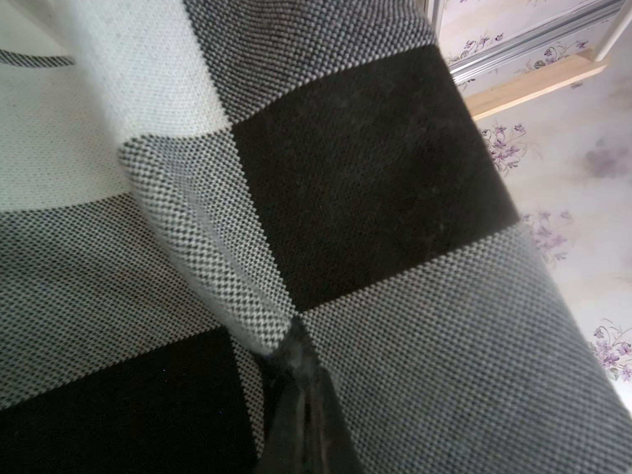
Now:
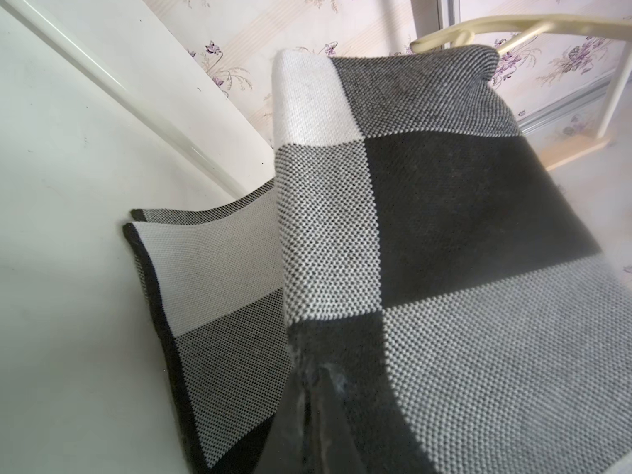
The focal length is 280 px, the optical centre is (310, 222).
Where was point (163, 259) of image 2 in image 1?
out of view
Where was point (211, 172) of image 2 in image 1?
[51, 28]
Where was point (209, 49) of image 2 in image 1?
out of view
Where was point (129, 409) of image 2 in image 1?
out of view
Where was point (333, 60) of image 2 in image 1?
out of view
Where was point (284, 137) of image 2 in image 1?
moved
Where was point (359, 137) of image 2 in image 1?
moved
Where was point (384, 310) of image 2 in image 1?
moved
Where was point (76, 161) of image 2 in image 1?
out of view
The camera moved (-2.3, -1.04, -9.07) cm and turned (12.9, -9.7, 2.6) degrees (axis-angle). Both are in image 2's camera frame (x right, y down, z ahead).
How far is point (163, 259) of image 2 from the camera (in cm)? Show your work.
Match in image 1: out of view, so can't triangulate
Depth ≈ 19.3 cm
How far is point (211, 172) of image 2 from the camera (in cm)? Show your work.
Match in image 1: (51, 28)
Lens distortion: small, but non-square pixels can throw off triangulation
Depth ≈ 31.3 cm
